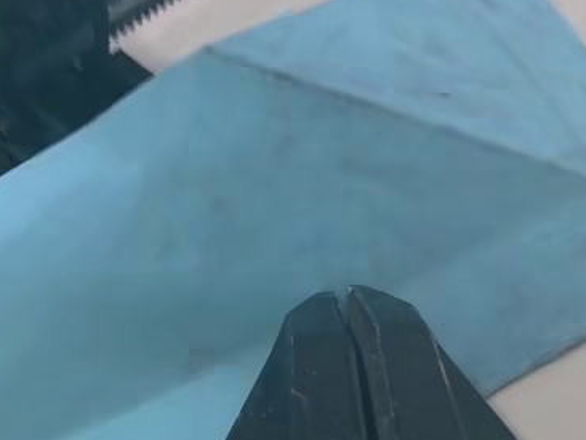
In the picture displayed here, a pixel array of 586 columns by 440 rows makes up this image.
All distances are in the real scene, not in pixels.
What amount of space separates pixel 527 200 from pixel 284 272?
0.138ft

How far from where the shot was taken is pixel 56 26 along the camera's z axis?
111 millimetres

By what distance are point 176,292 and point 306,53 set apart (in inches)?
1.74

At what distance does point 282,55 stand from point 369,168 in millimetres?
23

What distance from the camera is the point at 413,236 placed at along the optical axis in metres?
0.104

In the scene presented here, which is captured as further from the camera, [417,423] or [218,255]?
[218,255]

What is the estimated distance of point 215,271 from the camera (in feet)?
0.333

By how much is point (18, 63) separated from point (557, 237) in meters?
0.095

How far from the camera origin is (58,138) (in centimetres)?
11.7

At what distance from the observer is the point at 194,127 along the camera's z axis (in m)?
0.101

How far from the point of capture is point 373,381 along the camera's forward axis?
69mm

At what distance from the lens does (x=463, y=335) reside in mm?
98

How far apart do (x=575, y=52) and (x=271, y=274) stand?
71mm

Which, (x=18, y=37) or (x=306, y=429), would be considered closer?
(x=306, y=429)

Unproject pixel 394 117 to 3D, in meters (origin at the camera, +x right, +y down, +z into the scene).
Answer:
(0.016, -0.016, 0.101)

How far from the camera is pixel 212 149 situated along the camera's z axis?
0.101 metres

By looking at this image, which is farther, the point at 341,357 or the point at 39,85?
the point at 39,85

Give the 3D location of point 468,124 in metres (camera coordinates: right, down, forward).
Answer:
(0.028, -0.016, 0.102)

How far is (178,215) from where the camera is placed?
10.1 cm

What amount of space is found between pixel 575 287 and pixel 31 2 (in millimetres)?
104

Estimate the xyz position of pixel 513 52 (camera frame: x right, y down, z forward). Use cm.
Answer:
(3.9, -3.0, 11.2)
